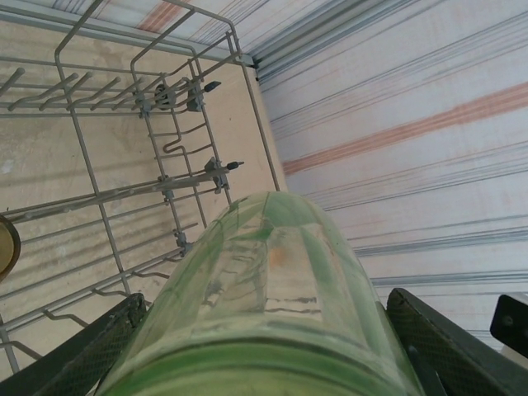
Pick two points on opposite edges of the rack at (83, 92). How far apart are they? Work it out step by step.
Actual size ≈ 27.7 cm
Opposite edges: (37, 59), (163, 264)
Apparent size = sqrt((163 - 37)^2 + (264 - 59)^2) = 241 px
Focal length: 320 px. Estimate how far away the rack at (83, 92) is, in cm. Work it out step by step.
Depth = focal length * actual size / apparent size = 320 * 27.7 / 241 = 36.8 cm
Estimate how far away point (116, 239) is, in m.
0.386
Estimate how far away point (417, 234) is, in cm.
64.0
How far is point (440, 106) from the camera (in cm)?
57.1
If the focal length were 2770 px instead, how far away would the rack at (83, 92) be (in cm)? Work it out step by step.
Depth = focal length * actual size / apparent size = 2770 * 27.7 / 241 = 318.4 cm
